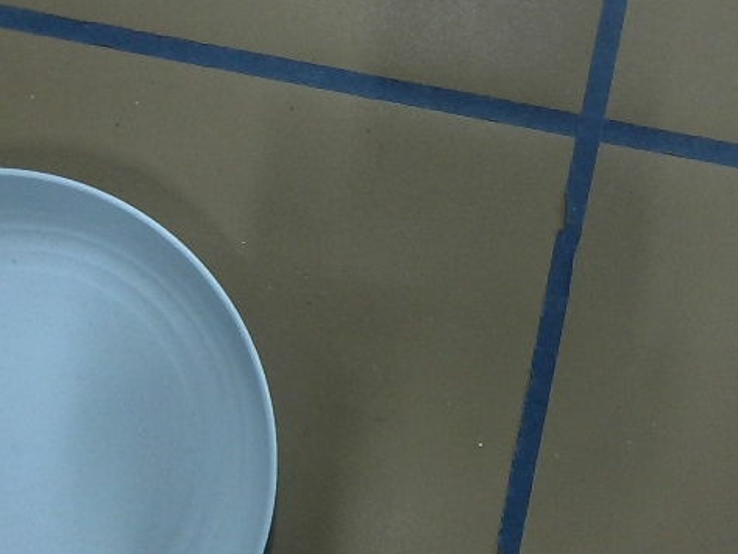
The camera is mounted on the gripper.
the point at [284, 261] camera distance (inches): 12.2
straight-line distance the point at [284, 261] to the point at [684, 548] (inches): 8.2
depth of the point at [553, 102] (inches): 12.1
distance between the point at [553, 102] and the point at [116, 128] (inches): 7.4
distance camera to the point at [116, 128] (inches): 12.3
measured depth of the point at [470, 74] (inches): 12.1
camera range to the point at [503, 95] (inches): 12.1
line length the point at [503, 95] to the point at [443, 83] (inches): 1.0
